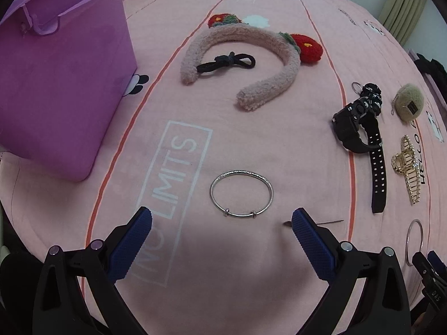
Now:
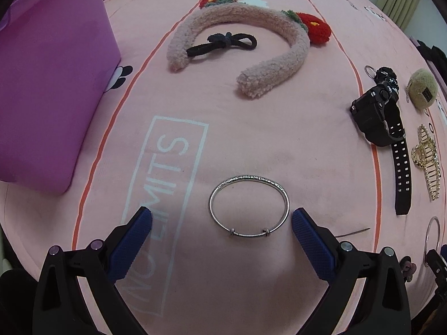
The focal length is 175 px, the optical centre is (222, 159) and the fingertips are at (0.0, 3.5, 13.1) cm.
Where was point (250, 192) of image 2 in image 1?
[243, 183]
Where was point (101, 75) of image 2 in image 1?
[121, 81]
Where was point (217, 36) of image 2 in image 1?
[222, 57]
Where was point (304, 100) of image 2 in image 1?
[291, 114]
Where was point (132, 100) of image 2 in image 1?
[149, 107]
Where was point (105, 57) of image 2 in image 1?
[124, 66]
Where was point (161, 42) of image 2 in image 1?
[173, 55]
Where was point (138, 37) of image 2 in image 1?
[152, 49]
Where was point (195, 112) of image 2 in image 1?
[202, 120]
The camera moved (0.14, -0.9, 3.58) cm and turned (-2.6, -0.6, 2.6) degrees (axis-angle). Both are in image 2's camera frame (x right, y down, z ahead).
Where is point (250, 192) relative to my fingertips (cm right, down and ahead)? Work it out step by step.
Same point in image 1: (243, 183)
Lens distortion: small
With the camera's turn undone = (243, 183) rotated by (2.6, 0.6, -2.6) degrees = (246, 174)
Shift in y = 174 - 192 = -18 px
Pixels from centre = 174 - 159 = 15 px
Depth = (focal length × move down - pixels from centre × move ahead) / shift = (175 × (-0.9) - 15 × 3.58) / (-18) = (-157.5 - 53.7) / (-18) = -211.2 / (-18) = 11.7 cm
Right of the camera = (x - centre x) × depth / focal length = (250 - 222) × 11.7 / 175 = 1.9 cm
Down from the camera = (y - centre y) × depth / focal length = (192 - 159) × 11.7 / 175 = 2.2 cm
Offset = (right, down, depth) - fingertips = (1.9, 2.2, 11.7) - (0.0, 3.5, 13.1) = (1.9, -1.3, -1.4) cm
Between the fingers? maybe
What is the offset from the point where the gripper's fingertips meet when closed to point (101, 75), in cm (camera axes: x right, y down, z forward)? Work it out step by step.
Same point in image 1: (121, 81)
Lens distortion: too large to triangulate
Depth ≈ 14.2 cm
Right of the camera ≈ -13.4 cm
Down from the camera ≈ -9.3 cm
Offset = (right, down, depth) - fingertips = (-13.4, -9.3, 14.2) - (0.0, 3.5, 13.1) = (-13.4, -12.8, 1.1) cm
Between the fingers? no
